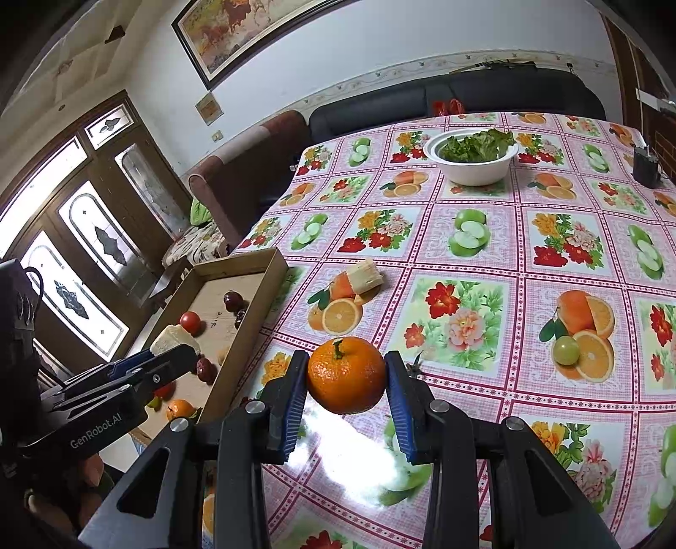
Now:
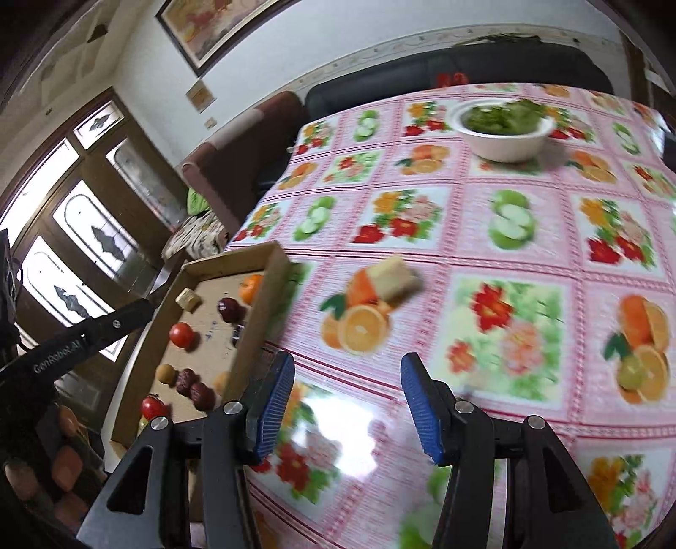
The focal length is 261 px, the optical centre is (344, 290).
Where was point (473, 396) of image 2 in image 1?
[421, 365]
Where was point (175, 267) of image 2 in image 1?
[175, 274]
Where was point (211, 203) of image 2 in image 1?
[214, 215]
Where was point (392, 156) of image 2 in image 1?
[378, 180]
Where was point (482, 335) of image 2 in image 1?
[433, 320]
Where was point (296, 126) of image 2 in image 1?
[300, 144]
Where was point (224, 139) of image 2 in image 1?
[231, 154]
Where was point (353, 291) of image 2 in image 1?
[335, 288]
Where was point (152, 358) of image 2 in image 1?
hidden
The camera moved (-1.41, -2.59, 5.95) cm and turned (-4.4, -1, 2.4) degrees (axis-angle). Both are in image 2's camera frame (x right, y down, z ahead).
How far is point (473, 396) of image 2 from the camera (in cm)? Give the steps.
In image 1: (421, 365)
Lens distortion: too large to triangulate
Depth by eye ≈ 14.4 cm
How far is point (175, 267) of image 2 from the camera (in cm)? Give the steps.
In image 1: (175, 274)
Lens distortion: too large to triangulate
Depth by eye ≈ 151.1 cm
